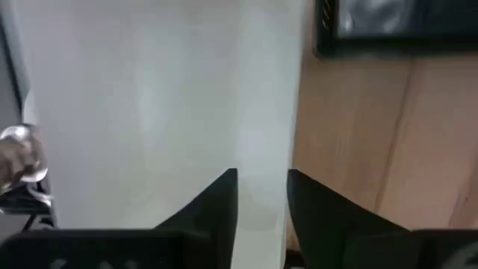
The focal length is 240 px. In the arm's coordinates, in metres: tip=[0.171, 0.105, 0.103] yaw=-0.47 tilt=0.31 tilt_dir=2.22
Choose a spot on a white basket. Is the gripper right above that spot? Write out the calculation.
White basket: at (150, 112)
Spot straight below the gripper: (285, 136)
Gap right in the picture ~ -0.113 m
Gap up in the picture ~ 0.019 m
Picture right, in the arm's axes = (cos(yaw), sin(yaw)) = (cos(-0.47), sin(-0.47)) = (0.892, -0.453)
Picture up, in the arm's axes = (-sin(yaw), cos(yaw)) = (0.453, 0.892)
Move = gap right * picture right + gap up * picture up = -0.113 * (0.892, -0.453) + 0.019 * (0.453, 0.892) = (-0.092, 0.068) m
Target = tip + move = (0.171, 0.105) + (-0.092, 0.068) = (0.079, 0.173) m
Length of the move = sqrt((-0.092)**2 + 0.068**2) = 0.114 m
Lined up (within 0.02 m)? 0.114 >= 0.02, so no
